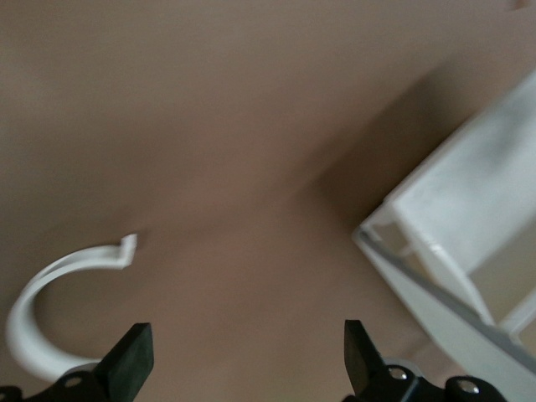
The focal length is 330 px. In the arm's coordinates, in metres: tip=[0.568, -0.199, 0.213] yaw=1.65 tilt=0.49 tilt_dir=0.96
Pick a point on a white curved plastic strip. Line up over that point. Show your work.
White curved plastic strip: pixel (47, 362)
Spot straight below the gripper: (182, 191)
Offset right in the picture ≈ -0.170 m
Offset up in the picture ≈ -0.172 m
Picture right, in the arm's axes = (cos(yaw), sin(yaw)) = (cos(1.65), sin(1.65)) = (-0.079, 0.997)
Picture up, in the arm's axes = (-sin(yaw), cos(yaw)) = (-0.997, -0.079)
Move = offset right × picture right + offset up × picture up = -0.170 × (-0.079, 0.997) + (-0.172) × (-0.997, -0.079) = (0.185, -0.156) m
Goal = tip + move = (0.568, -0.199) + (0.185, -0.156) = (0.753, -0.355) m
Length of the move = √(0.185² + (-0.156)²) = 0.242 m
Lined up before moving (within 0.02 m)? 0.242 ≥ 0.02, so no
